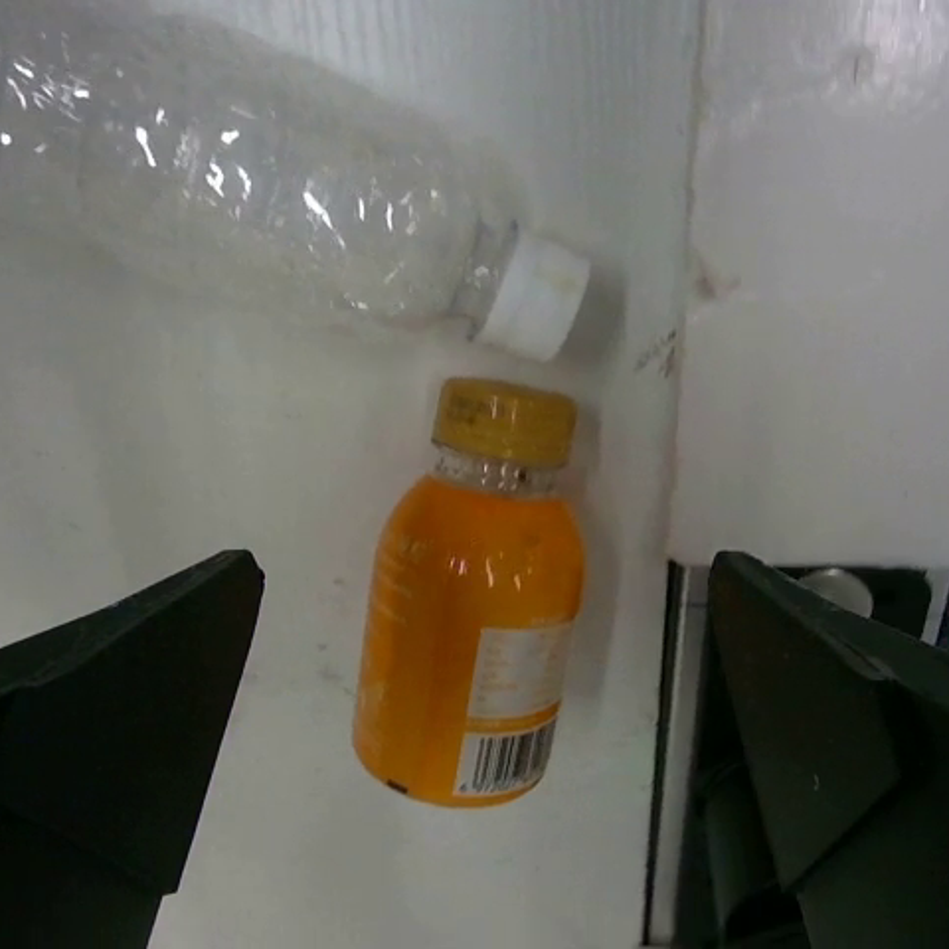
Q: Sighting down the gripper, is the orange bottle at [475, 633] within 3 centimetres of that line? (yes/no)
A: No.
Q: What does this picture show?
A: Two dark gripper fingers reach toward an orange bottle with a yellowish cap, which lies on a white surface near a clear plastic bottle with a white cap.
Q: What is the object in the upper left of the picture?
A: A clear plastic bottle
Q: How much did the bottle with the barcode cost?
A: The photo doesn't show what it cost, so I can't tell.
